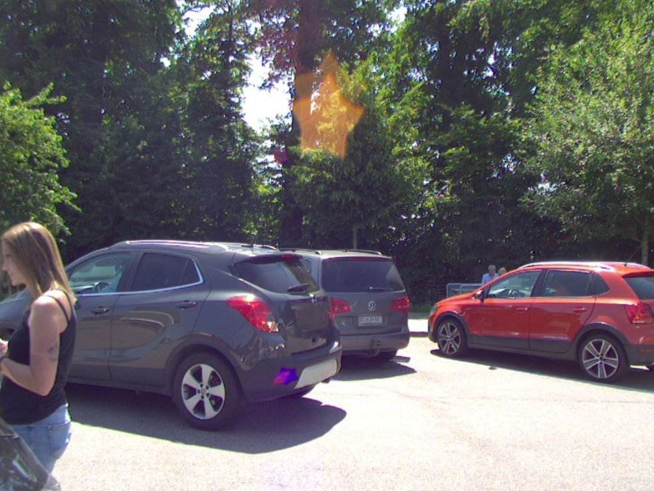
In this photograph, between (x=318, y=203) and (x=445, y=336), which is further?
(x=318, y=203)

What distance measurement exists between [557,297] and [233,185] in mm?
23432

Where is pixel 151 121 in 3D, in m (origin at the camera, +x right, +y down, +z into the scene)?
(-8.18, -5.57, 30.34)

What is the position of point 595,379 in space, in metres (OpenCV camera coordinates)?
(3.34, 1.61, 8.49)

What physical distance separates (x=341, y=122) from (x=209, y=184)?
13.7 metres

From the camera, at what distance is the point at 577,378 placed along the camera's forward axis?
8.57 m

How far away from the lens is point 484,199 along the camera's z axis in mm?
26464

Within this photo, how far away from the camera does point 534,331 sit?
30.6ft

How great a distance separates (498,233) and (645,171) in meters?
7.47

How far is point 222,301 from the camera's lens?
19.0ft

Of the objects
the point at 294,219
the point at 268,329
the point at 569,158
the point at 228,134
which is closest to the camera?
the point at 268,329

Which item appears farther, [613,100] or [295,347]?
[613,100]

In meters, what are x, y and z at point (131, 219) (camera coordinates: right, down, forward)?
(-8.17, -1.05, 27.06)

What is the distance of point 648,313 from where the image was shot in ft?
27.5

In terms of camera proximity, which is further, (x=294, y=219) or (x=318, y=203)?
(x=294, y=219)

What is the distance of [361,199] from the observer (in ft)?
58.5

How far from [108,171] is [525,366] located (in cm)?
2041

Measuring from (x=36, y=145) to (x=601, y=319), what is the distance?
1569cm

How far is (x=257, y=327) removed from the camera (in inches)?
221

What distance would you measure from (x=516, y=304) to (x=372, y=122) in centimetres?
1045

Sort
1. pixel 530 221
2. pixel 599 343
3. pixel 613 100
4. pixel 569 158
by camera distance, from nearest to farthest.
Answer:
1. pixel 599 343
2. pixel 613 100
3. pixel 569 158
4. pixel 530 221

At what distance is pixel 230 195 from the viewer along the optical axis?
27.7 m

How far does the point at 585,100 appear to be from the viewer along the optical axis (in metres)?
18.2
